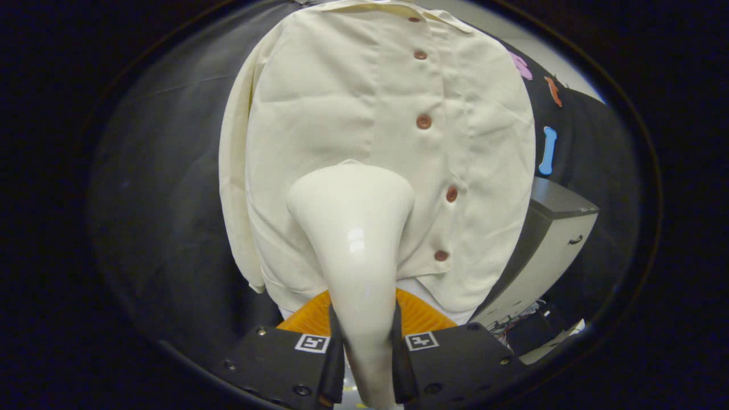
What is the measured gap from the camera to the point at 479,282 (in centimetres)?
21.9

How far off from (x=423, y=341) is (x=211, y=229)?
404 mm

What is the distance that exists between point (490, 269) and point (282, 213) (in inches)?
10.86

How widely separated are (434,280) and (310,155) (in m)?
0.22

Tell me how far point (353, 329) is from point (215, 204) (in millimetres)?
359

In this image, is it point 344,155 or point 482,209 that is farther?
point 482,209

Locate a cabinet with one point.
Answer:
(546, 250)

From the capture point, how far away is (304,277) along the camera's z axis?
0.642 feet

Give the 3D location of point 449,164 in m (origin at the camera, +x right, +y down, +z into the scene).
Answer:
(0.078, -0.054, 0.166)

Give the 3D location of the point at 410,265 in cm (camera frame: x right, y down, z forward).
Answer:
(4.6, 6.8, 20.0)

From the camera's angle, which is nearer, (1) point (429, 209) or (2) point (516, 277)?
(1) point (429, 209)

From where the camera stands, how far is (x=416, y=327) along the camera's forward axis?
0.265 ft

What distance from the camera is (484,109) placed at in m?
0.14

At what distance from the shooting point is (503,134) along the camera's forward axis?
0.15 m

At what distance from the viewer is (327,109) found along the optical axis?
14.2 centimetres

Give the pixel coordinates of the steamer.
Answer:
[355, 240]

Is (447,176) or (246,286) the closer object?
(447,176)

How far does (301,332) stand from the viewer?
0.07 m

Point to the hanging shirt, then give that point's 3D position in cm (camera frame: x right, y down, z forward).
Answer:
[342,114], at (-2.5, -10.1, 14.6)

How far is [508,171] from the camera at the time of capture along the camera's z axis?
172mm
